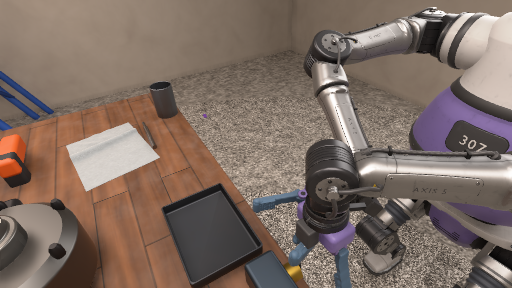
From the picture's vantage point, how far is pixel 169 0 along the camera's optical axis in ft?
9.482

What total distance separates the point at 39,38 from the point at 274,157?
241.3 centimetres

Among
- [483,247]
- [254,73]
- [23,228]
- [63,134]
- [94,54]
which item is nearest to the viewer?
[23,228]

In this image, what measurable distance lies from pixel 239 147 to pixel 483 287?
5.324ft

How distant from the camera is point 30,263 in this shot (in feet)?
1.493

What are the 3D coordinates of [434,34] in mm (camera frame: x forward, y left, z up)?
(722, -468, 287)

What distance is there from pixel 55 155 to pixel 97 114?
0.859 ft

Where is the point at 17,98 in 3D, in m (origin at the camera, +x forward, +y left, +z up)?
(2.658, 2.303, 0.439)

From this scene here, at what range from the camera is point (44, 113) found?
277.8 cm

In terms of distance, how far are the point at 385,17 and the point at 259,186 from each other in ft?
6.616

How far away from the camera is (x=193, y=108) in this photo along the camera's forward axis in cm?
272.3

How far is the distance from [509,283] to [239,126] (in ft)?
6.321

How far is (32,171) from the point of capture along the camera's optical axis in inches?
33.30

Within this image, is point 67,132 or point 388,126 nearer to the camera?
point 67,132

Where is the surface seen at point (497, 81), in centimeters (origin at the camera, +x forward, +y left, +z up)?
(58.9, -51.7, 13.4)

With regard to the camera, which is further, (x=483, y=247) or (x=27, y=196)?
(x=483, y=247)

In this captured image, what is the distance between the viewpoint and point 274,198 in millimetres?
499

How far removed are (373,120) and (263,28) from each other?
6.558ft

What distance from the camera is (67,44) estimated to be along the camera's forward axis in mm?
2642

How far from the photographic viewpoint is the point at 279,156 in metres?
2.070

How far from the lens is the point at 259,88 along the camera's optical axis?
301.7 centimetres

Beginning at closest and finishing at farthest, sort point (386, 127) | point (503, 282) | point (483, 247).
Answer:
point (503, 282) < point (483, 247) < point (386, 127)

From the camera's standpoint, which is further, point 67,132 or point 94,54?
point 94,54
